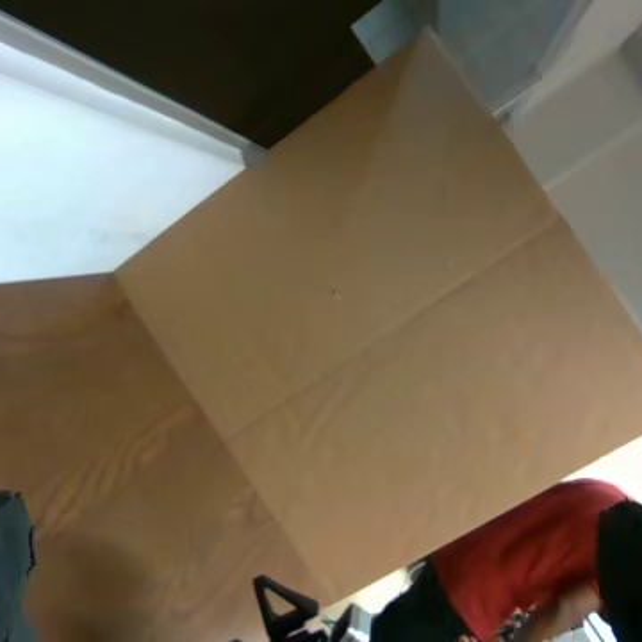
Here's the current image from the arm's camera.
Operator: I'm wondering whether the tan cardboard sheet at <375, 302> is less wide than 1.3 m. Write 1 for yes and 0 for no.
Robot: 1
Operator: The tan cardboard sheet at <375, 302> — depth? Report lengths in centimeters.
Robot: 109.5 cm
